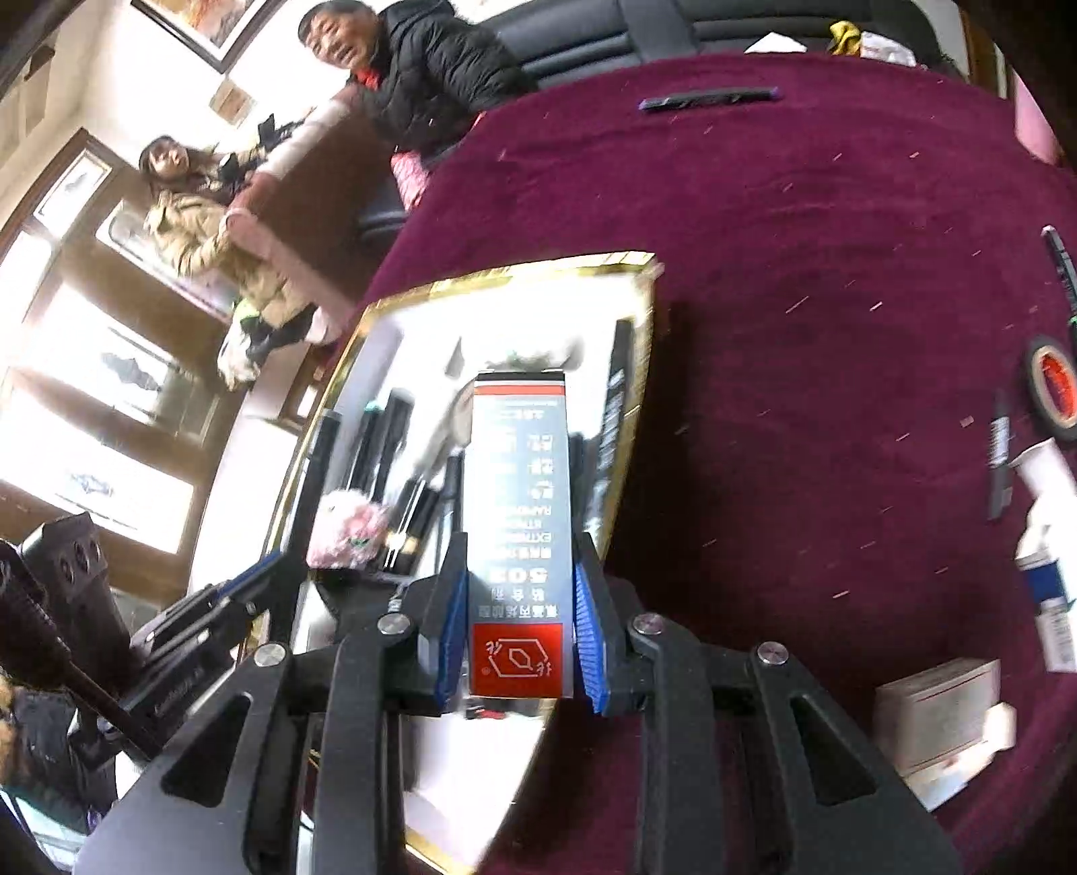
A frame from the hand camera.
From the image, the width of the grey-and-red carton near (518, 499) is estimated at 2.7 centimetres.
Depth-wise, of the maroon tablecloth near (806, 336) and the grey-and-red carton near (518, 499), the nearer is the grey-and-red carton.
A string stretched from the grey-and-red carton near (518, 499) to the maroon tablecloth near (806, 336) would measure 17.4 centimetres.
